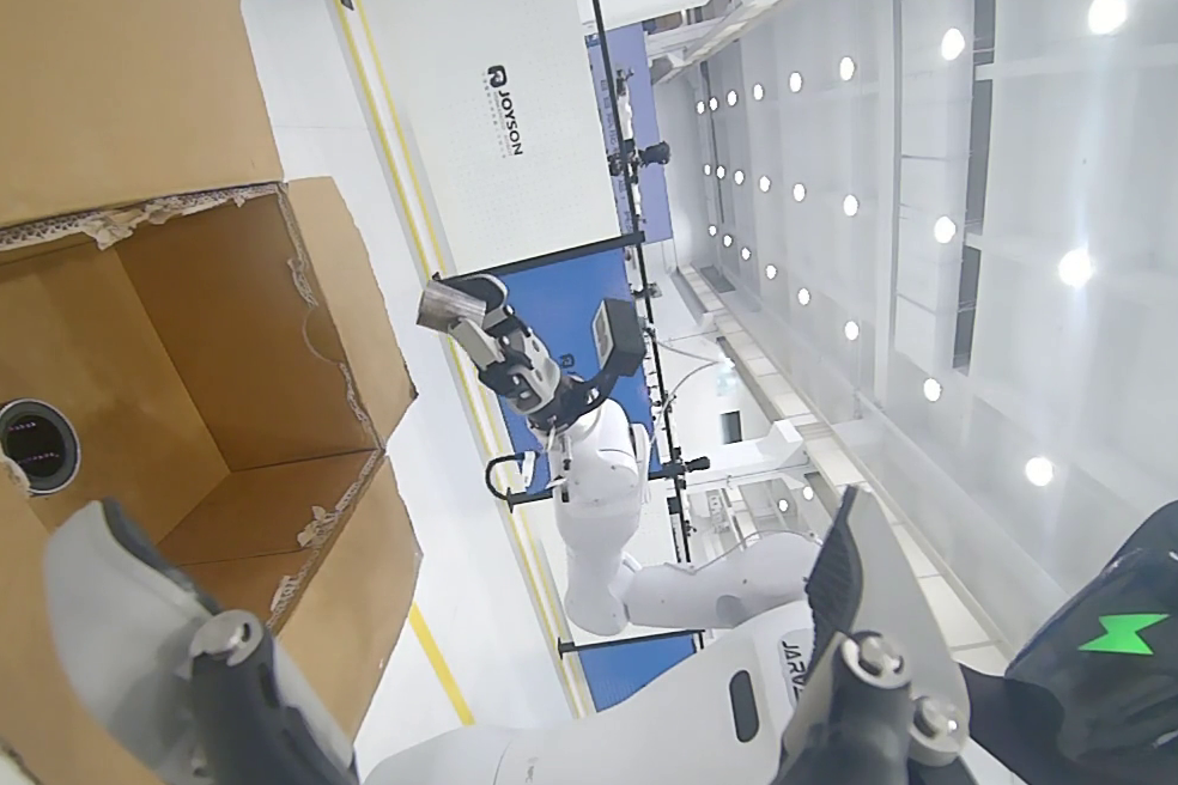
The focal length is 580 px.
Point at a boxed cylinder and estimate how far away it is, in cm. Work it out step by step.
Position in the image: (34, 445)
Endpoints: (19, 399), (61, 490)
Size in the image = sqrt((61 - 19)**2 + (490 - 399)**2) = 100 px
Physical size ~ 5.1 cm
Distance = focal length * physical size / size in the image = 580 * 5.1 / 100 = 29.6 cm
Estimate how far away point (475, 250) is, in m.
3.037
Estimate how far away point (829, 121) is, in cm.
646.0
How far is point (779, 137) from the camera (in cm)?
731.1
